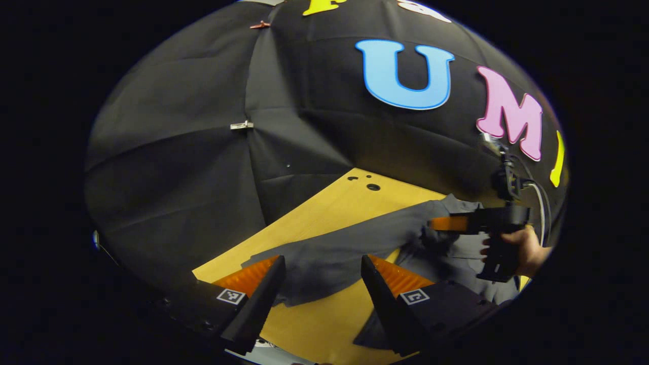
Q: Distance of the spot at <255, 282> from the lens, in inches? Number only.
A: 3.7
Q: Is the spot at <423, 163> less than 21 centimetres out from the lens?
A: no
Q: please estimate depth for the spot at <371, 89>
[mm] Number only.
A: 425
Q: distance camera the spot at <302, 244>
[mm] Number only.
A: 317
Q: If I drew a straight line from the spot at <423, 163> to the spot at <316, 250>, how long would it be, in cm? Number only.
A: 47.9
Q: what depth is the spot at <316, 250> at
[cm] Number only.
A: 30.5
